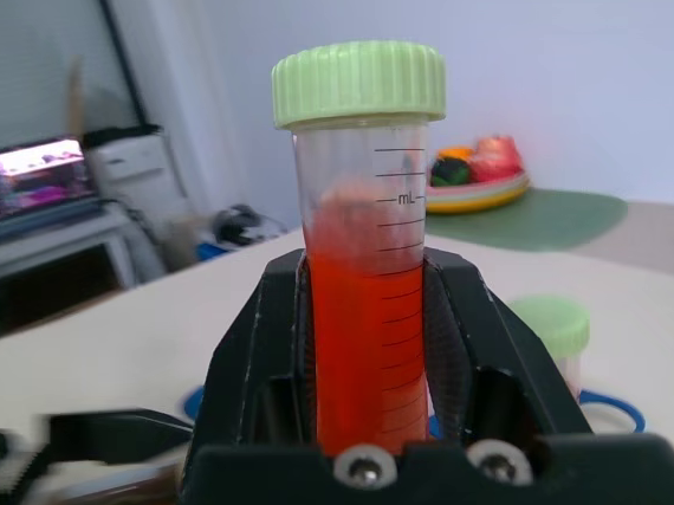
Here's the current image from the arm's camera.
range the spot at pixel [304, 215] to the spot at pixel [373, 285] (mm)	19
camera range to the spot at pixel [360, 199] (mm)	83
larger camera distance the spot at pixel [373, 285] or the spot at pixel [518, 189]	spot at pixel [518, 189]
